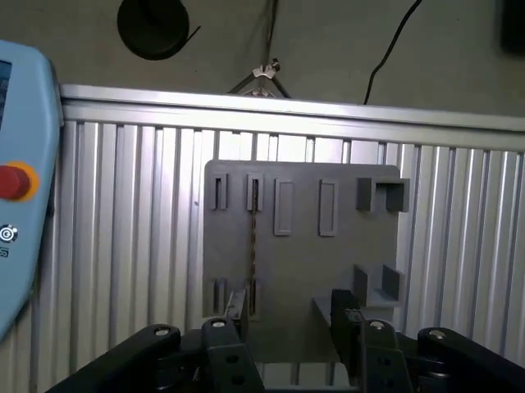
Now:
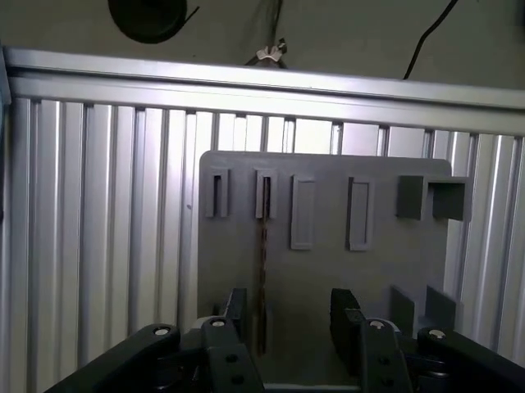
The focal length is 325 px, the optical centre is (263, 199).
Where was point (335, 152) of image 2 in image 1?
[309, 160]
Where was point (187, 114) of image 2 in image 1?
[195, 132]
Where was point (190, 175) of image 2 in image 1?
[197, 179]
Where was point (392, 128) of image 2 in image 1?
[353, 141]
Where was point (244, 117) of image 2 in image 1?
[239, 134]
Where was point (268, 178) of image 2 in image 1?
[256, 180]
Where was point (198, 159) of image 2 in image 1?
[204, 166]
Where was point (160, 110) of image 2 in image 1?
[174, 129]
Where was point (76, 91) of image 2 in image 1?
[111, 115]
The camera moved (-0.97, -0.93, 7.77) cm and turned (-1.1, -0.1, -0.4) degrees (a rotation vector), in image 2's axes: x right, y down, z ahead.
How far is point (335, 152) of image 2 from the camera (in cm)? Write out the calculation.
Same point in image 1: (309, 160)
Lens distortion: small
With the camera's turn undone = (309, 160) rotated by (1.1, 0.1, 0.4) degrees = (310, 154)
Shift in x = 310 - 335 = -25 px
Pixels from centre = 310 - 263 = 47 px
Depth = (focal length * move right - pixels from centre * move ahead) / shift = (325 * (-0.97) - 47 * 7.77) / (-25) = (-315.25 - 365.19) / (-25) = -680.44 / (-25) = 27.2 cm
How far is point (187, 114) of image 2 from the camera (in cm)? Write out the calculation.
Same point in image 1: (195, 132)
Lens distortion: small
With the camera's turn undone = (195, 132) rotated by (1.1, 0.1, 0.4) degrees = (196, 125)
Shift in y = 125 - 114 = 11 px
Pixels from centre = 125 - 199 = -74 px
Depth = (focal length * move down - pixels from centre * move ahead) / shift = (325 * (-0.93) - (-74) * 7.77) / 11 = (-302.25 - (-574.98)) / 11 = 272.73 / 11 = 24.8 cm
